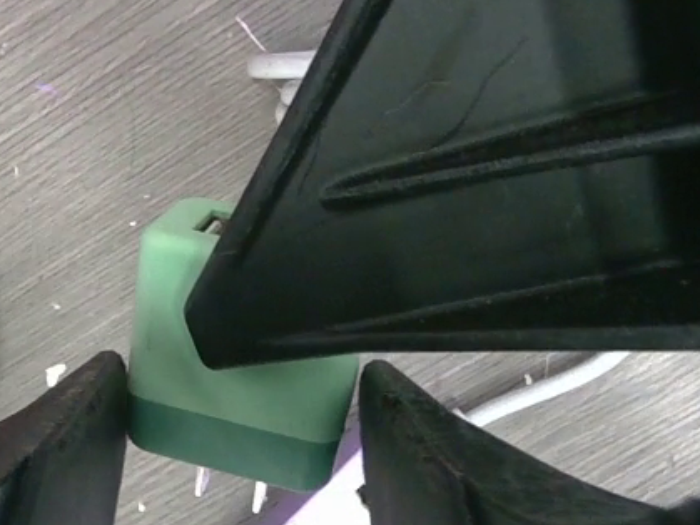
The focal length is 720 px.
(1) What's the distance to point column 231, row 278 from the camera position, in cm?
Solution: Roughly 11.0 centimeters from the viewpoint.
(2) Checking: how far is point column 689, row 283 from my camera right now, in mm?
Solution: I'd say 92 millimeters.
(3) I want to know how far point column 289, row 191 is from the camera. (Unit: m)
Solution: It's roughly 0.103 meters from the lens.
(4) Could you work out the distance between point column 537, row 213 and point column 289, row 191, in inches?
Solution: Looks like 1.3 inches.
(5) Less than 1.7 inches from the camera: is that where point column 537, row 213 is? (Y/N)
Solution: N
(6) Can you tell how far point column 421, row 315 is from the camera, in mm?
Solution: The camera is 105 millimeters from point column 421, row 315.
